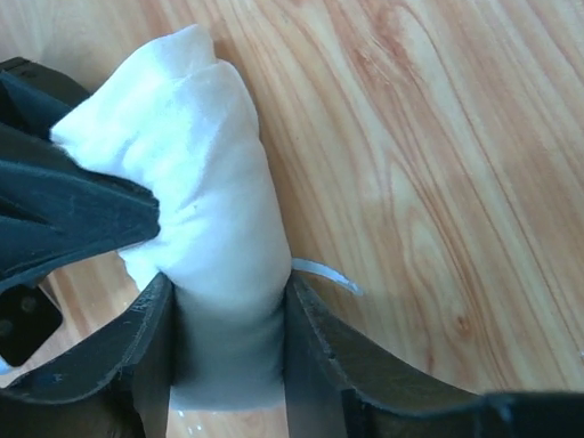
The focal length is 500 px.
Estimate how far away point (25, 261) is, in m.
0.158
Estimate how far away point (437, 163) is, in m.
0.114
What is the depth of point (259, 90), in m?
0.143
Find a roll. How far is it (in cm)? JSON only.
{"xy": [218, 191], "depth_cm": 12.8}
